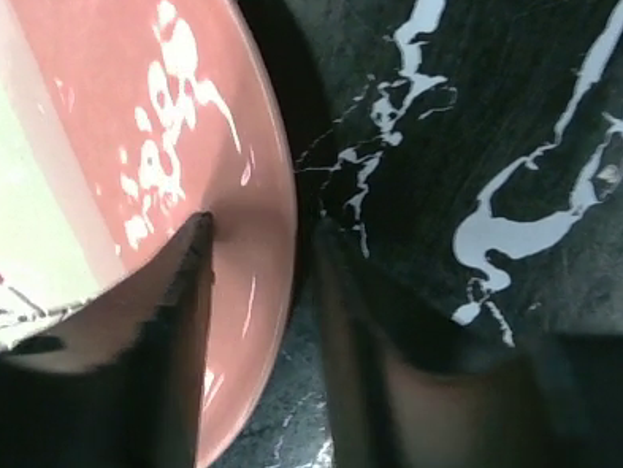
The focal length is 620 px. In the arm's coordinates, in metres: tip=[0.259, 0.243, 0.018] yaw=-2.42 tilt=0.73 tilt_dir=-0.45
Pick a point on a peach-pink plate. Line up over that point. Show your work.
Peach-pink plate: at (10, 76)
Going straight down, the gripper lands at: (260, 231)
Offset right in the image ≈ -0.067 m
Offset up in the image ≈ 0.036 m
Image right, in the arm's axes = (cos(yaw), sin(yaw)) = (cos(-2.42), sin(-2.42)) = (-0.751, -0.661)
Image up, in the arm's axes = (-sin(yaw), cos(yaw)) = (0.661, -0.751)
Move = offset right * image right + offset up * image up = -0.067 * (-0.751, -0.661) + 0.036 * (0.661, -0.751) = (0.074, 0.017) m
New position = tip + move = (0.259, 0.243) + (0.074, 0.017) = (0.333, 0.260) m
Distance to move = sqrt(0.074^2 + 0.017^2) = 0.076 m
Lined up already (within 0.02 m)? 0.076 >= 0.02, so no
